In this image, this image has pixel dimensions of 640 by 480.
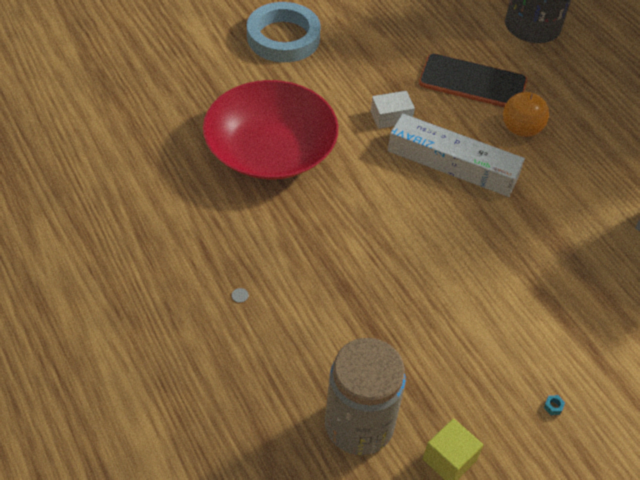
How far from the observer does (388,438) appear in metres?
0.982

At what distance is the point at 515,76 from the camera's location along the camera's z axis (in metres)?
1.353

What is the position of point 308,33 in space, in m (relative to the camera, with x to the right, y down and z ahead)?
(-0.017, -0.303, 1.367)

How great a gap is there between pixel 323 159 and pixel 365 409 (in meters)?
0.393

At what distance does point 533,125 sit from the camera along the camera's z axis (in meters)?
1.253

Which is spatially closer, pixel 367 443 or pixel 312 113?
pixel 367 443

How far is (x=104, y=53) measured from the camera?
1356 millimetres

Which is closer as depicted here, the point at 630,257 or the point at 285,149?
the point at 630,257

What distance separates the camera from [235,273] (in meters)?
1.126

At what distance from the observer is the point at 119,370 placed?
1.038 m

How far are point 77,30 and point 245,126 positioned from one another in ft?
1.059

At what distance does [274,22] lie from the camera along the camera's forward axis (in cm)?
141.5

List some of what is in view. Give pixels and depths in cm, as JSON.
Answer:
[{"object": "cube", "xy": [452, 451], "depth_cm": 95.2}]

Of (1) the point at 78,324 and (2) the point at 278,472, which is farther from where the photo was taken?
(1) the point at 78,324

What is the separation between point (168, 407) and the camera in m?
1.013

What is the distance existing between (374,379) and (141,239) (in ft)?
1.288

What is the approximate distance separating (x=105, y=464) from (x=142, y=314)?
187 mm

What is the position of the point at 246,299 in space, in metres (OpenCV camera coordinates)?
(-0.087, 0.070, 1.102)
